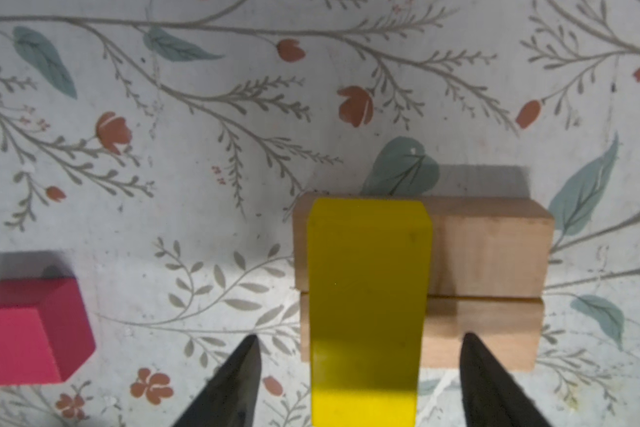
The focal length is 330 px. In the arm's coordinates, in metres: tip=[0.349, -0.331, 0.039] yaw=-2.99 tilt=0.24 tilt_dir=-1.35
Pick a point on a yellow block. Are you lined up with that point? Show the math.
Yellow block: pixel (370, 239)
Going straight down, the gripper lands at: (356, 356)
Gap right in the image: about 0.003 m
Gap up in the image: about 0.036 m
Image right, in the arm's axes = (cos(yaw), sin(yaw)) = (cos(-2.99), sin(-2.99)) = (-0.989, -0.151)
Image up, in the arm's axes = (-sin(yaw), cos(yaw)) = (0.151, -0.989)
Move = gap right * image right + gap up * image up = 0.003 * (-0.989, -0.151) + 0.036 * (0.151, -0.989) = (0.002, -0.036) m
New position = tip + move = (0.349, -0.331) + (0.002, -0.036) = (0.351, -0.367) m
Length of the move = sqrt(0.002^2 + (-0.036)^2) = 0.036 m
Lined up (within 0.02 m)? 0.036 >= 0.02, so no
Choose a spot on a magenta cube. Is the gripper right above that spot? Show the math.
Magenta cube: pixel (21, 323)
Going straight down, the gripper lands at: (356, 356)
Gap right in the image: about -0.108 m
Gap up in the image: about 0.001 m
Image right, in the arm's axes = (cos(yaw), sin(yaw)) = (cos(-2.99), sin(-2.99)) = (-0.989, -0.151)
Image up, in the arm's axes = (-sin(yaw), cos(yaw)) = (0.151, -0.989)
Move = gap right * image right + gap up * image up = -0.108 * (-0.989, -0.151) + 0.001 * (0.151, -0.989) = (0.107, 0.015) m
New position = tip + move = (0.349, -0.331) + (0.107, 0.015) = (0.456, -0.316) m
Length of the move = sqrt(0.107^2 + 0.015^2) = 0.108 m
Lined up (within 0.02 m)? 0.108 >= 0.02, so no
